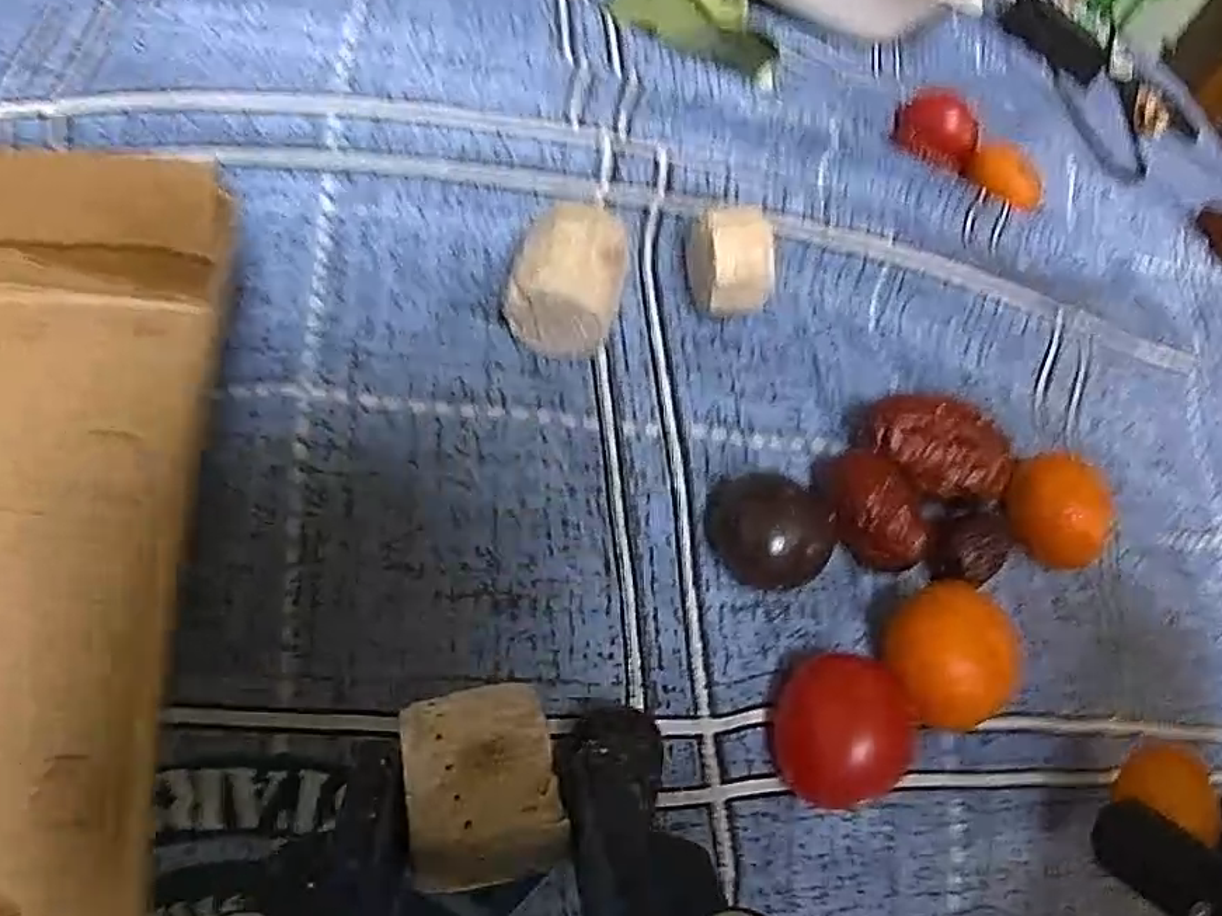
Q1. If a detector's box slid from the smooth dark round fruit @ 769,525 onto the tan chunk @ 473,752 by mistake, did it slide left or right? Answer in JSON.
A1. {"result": "left"}

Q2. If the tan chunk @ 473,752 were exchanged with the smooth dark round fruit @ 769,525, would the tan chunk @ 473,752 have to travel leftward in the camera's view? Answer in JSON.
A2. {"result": "no"}

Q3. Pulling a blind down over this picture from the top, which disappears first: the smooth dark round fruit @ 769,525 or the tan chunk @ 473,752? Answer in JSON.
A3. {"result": "the smooth dark round fruit"}

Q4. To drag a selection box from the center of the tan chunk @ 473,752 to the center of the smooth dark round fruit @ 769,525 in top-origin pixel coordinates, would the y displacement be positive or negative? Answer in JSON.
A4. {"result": "negative"}

